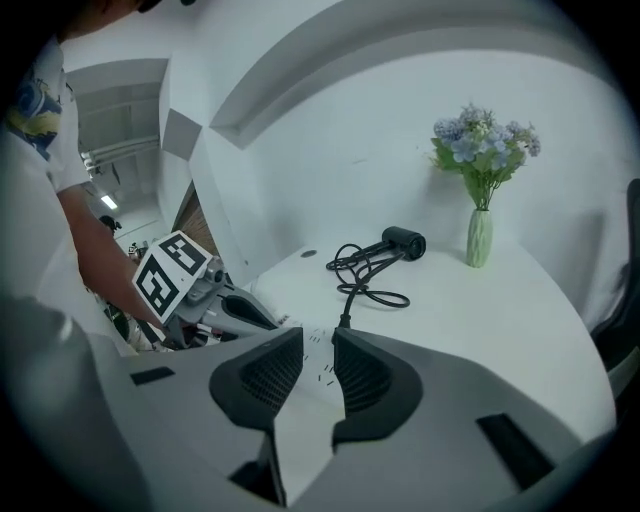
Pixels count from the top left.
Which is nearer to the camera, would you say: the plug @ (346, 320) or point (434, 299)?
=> The plug @ (346, 320)
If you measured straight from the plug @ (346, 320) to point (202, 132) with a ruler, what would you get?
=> 97.8 centimetres
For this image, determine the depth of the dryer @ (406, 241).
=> 34.9 centimetres
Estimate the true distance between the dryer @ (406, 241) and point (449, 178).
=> 22.8 centimetres
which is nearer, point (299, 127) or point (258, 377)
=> Point (258, 377)
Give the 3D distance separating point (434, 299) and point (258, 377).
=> 29.5 centimetres
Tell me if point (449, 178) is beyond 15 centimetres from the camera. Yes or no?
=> Yes
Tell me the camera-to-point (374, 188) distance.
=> 44.9 centimetres
